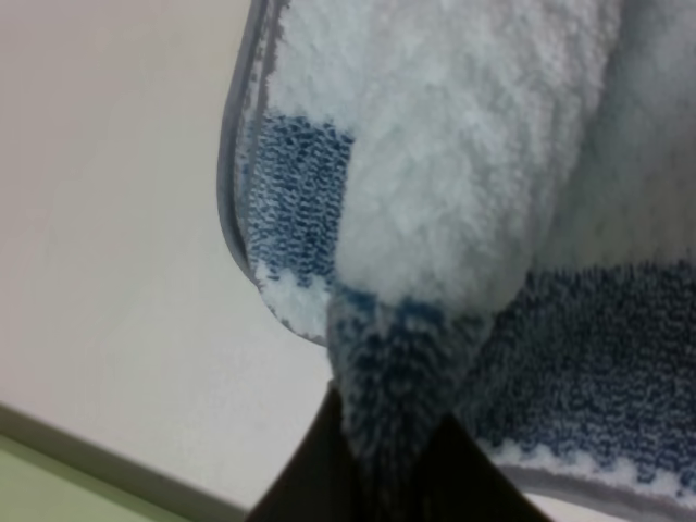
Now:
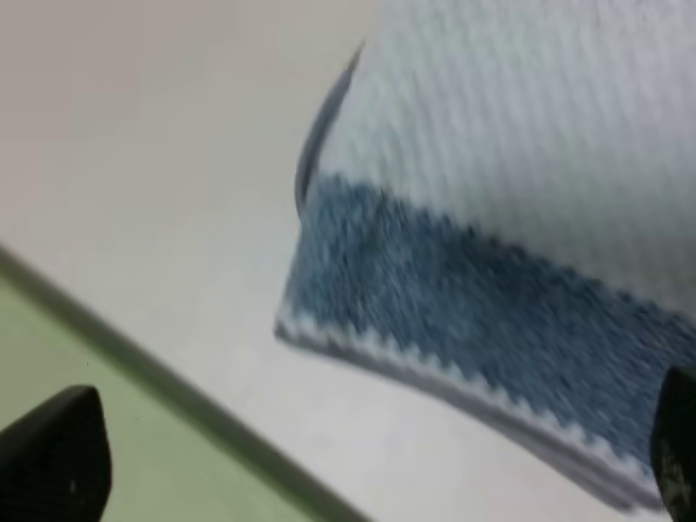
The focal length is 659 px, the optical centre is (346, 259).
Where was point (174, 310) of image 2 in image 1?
[135, 393]
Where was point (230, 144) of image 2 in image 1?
[132, 190]
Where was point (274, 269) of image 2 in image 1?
[226, 319]
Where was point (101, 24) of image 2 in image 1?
out of view
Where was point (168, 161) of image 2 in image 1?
[74, 229]
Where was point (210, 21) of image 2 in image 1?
[66, 54]
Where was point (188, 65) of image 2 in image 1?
[59, 113]
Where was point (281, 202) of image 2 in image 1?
[209, 242]
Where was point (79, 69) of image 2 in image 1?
out of view
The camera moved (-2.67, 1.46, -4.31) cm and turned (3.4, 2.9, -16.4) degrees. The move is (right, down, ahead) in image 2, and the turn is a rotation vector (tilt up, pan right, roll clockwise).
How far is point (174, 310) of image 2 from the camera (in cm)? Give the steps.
Same point in image 1: (135, 393)
Lens distortion: small
Corrected for the turn = (135, 393) rotated by (-3.4, -2.9, 16.4) degrees = (59, 364)
Parallax in x = 59 − 174 = -115 px
Pixels from centre = 59 − 346 = -287 px
Depth = (focal length × move right − pixels from centre × move ahead) / parallax = (659 × (-2.67) − (-287) × (-4.31)) / (-115) = (-1759.53 − 1236.97) / (-115) = -2996.5 / (-115) = 26.1 cm
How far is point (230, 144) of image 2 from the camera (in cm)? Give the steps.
Same point in image 1: (132, 190)
Lens distortion: small
Corrected for the turn = (132, 190) rotated by (-3.4, -2.9, 16.4) degrees = (120, 165)
Parallax in x = 120 − 230 = -110 px
Pixels from centre = 120 − 346 = -226 px
Depth = (focal length × move right − pixels from centre × move ahead) / parallax = (659 × (-2.67) − (-226) × (-4.31)) / (-110) = (-1759.53 − 974.06) / (-110) = -2733.59 / (-110) = 24.9 cm
